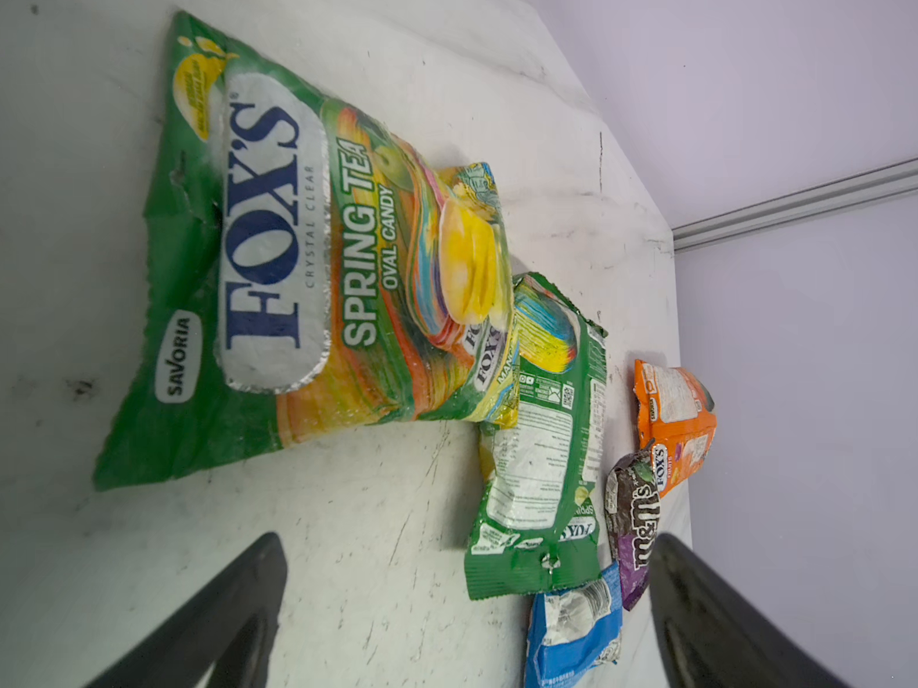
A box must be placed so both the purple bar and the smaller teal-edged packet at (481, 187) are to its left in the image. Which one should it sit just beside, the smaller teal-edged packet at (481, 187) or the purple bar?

The purple bar

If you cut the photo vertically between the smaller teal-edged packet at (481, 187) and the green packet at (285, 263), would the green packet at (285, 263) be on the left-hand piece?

Yes

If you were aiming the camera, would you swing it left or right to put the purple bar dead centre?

Right

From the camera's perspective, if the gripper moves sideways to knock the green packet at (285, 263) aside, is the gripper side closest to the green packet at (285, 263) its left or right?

Left

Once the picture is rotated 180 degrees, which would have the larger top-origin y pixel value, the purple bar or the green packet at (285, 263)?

The green packet

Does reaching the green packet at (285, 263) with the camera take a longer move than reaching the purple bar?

No

